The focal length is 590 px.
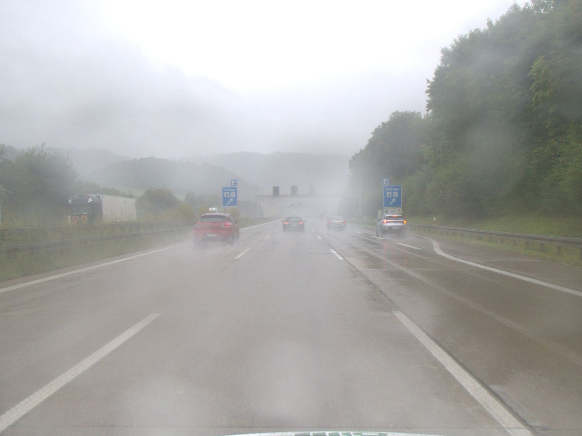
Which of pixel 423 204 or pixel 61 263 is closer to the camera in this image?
pixel 61 263

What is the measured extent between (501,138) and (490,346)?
5131 cm

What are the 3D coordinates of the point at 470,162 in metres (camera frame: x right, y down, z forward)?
(14.70, -4.32, 47.50)

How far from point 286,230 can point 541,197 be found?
62.5 feet

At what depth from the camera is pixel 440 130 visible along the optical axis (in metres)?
67.3

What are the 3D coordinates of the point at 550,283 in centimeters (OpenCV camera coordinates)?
(578, 139, 1293)

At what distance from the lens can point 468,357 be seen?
619cm

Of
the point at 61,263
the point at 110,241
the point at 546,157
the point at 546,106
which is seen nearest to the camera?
the point at 61,263

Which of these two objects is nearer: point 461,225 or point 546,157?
point 546,157

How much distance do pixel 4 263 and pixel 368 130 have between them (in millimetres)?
65831

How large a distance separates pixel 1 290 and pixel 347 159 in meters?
66.8

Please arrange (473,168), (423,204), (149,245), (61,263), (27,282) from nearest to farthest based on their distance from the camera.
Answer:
(27,282) → (61,263) → (149,245) → (473,168) → (423,204)

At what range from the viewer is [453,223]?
170 ft

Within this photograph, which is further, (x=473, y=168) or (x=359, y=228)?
(x=359, y=228)

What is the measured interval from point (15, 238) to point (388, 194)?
64.7 meters

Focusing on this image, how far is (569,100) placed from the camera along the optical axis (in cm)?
4189

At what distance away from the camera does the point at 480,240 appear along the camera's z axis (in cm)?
3139

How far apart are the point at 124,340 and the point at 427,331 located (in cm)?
387

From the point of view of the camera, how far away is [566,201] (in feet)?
104

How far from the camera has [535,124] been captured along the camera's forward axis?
47814 millimetres

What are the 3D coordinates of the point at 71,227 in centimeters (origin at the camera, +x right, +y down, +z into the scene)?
(-725, 32, 1966)

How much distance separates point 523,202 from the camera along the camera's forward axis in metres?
37.6

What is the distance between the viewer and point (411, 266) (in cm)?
7648
